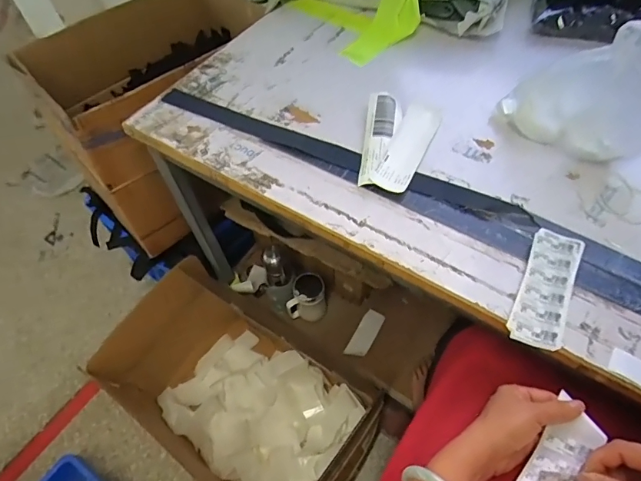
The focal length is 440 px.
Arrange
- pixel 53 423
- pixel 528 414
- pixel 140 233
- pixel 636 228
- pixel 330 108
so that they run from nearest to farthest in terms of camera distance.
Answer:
pixel 528 414, pixel 636 228, pixel 330 108, pixel 140 233, pixel 53 423

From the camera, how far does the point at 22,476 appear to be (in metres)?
1.113

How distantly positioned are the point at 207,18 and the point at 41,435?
1197 mm

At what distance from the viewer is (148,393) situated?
1.181 meters

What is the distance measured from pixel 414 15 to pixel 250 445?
1.000m

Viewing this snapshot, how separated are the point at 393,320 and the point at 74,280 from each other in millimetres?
1090

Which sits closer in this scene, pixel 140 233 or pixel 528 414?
pixel 528 414

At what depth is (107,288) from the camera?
4.750ft

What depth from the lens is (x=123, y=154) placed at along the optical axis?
2.805ft

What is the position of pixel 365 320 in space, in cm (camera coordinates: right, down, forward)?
(11.3, 20.0, 109.1)

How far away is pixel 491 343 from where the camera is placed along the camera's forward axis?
1.865 feet

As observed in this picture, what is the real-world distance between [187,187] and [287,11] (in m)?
0.424

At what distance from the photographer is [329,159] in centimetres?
67.2

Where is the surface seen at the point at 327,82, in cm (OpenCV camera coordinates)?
(1.2, -28.1, 77.4)

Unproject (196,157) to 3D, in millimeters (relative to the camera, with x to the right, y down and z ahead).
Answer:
(-198, -133, 695)

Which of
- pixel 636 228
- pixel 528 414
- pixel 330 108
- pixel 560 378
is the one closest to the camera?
pixel 528 414

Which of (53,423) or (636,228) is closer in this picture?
(636,228)

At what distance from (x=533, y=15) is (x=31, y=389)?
1530 millimetres

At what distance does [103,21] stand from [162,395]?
3.148 ft

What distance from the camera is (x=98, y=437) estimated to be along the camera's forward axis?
1.168 metres

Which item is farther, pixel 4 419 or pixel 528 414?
pixel 4 419

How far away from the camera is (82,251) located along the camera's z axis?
59.63 inches

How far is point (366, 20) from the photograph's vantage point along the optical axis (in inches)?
33.85
